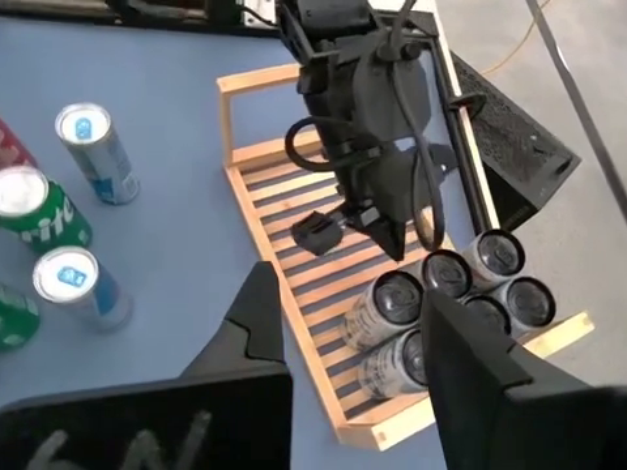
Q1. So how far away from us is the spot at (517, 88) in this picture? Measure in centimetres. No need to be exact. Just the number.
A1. 203

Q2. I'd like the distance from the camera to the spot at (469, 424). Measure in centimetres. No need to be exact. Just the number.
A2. 7

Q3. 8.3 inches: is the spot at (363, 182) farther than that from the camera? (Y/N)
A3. Y

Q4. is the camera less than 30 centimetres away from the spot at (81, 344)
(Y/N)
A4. N

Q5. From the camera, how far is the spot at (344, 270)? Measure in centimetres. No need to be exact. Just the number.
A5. 57

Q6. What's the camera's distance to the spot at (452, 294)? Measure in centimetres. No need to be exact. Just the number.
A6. 40

